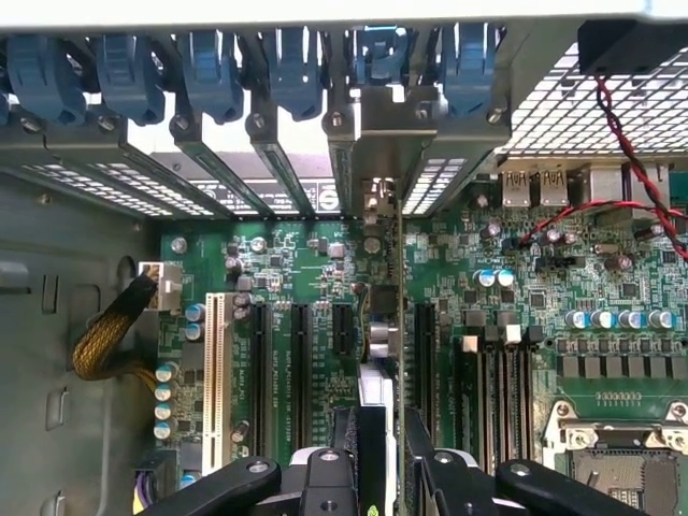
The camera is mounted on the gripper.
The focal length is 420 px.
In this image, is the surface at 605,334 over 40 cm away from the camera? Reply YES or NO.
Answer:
NO
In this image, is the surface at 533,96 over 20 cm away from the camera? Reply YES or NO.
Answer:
NO
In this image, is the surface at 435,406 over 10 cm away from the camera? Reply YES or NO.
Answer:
YES
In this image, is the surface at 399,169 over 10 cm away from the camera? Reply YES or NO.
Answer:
YES
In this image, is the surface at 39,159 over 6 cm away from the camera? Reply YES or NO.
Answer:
YES
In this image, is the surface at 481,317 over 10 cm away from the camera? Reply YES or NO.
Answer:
YES
